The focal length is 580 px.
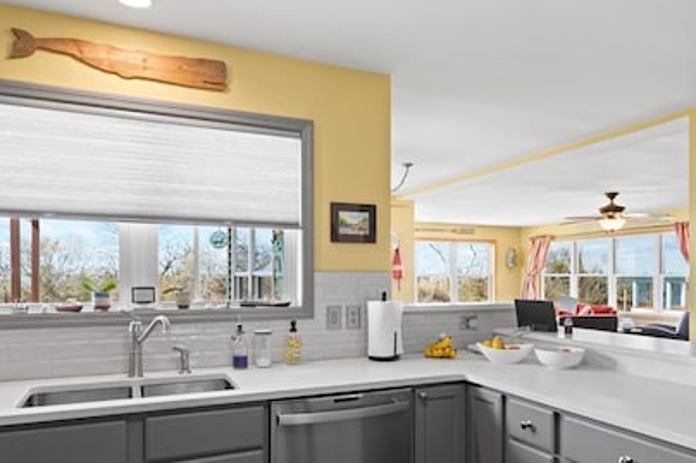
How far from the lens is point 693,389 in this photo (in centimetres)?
209

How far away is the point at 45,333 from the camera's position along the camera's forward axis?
8.50 feet

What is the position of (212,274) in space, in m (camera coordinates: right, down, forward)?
(-0.69, 0.23, 3.06)

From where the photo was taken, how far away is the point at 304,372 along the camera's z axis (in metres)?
2.64

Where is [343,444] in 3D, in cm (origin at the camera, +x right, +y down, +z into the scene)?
(-1, 87, 233)

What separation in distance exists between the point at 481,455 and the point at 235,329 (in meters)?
1.31

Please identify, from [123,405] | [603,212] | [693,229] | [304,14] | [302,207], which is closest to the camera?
[123,405]

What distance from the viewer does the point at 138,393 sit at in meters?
2.54

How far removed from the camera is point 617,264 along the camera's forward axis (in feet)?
32.5

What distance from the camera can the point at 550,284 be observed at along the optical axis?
11289 mm

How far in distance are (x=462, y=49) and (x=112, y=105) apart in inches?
66.8

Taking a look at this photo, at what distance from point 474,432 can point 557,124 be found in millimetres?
2694

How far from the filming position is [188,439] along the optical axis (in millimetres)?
2124

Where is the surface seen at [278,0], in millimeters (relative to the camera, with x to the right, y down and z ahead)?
(-285, -965, 2480)

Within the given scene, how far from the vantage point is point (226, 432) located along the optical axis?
2177mm

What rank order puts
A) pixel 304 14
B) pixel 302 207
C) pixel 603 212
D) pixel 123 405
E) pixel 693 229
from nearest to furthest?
pixel 123 405 < pixel 304 14 < pixel 302 207 < pixel 693 229 < pixel 603 212

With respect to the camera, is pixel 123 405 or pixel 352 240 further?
pixel 352 240

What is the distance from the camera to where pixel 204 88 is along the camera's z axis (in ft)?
9.53

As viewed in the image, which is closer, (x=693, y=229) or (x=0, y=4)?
(x=0, y=4)

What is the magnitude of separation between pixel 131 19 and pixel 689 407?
109 inches

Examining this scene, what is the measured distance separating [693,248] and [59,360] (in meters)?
3.86

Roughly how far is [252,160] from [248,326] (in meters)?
0.84

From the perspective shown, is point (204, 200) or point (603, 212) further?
point (603, 212)
